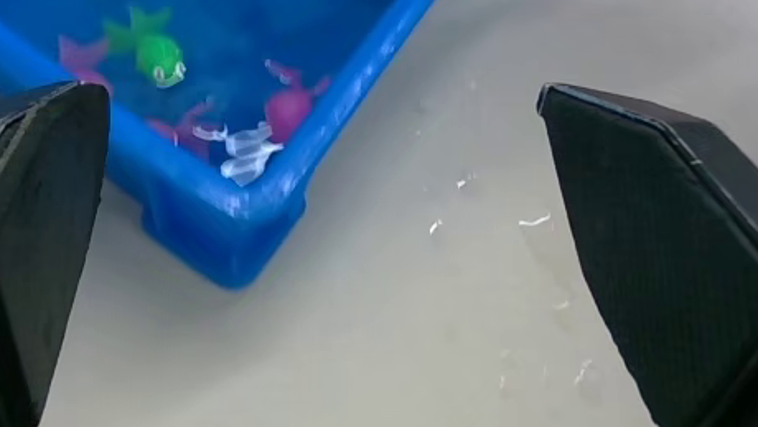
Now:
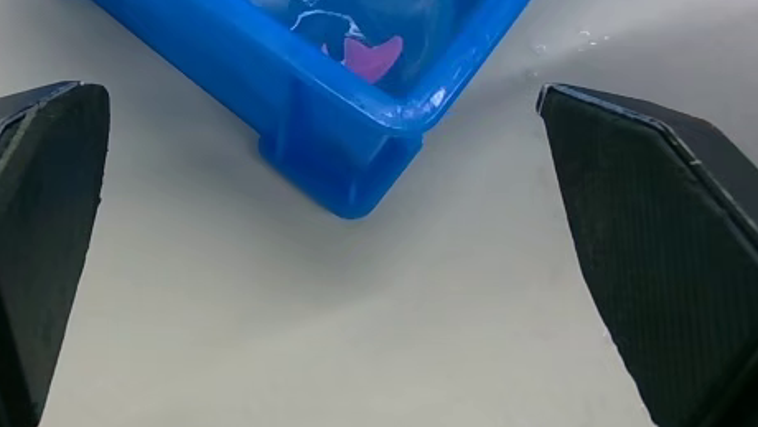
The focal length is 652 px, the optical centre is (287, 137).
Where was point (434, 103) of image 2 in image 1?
[283, 185]
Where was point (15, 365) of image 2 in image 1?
on the gripper
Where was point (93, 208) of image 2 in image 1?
on the gripper
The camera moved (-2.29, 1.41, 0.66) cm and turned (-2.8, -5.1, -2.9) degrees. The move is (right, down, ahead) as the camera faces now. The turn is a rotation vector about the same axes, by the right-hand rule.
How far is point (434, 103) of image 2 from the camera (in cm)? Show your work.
Same point in image 1: (283, 185)
Lens distortion: small
Without the rotation = (283, 185) rotated by (2.8, 5.1, 2.9) degrees = (339, 154)
Disparity in x = 339 - 434 = -95 px
Pixels from centre = 339 - 287 = 52 px
Depth = (focal length * move right - pixels from centre * move ahead) / disparity = (652 * (-2.29) - 52 * 0.66) / (-95) = (-1493.08 - 34.32) / (-95) = -1527.4 / (-95) = 16.1 cm
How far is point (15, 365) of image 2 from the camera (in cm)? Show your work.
Same point in image 1: it moves with the camera, so can't triangulate
Depth: about 6.5 cm
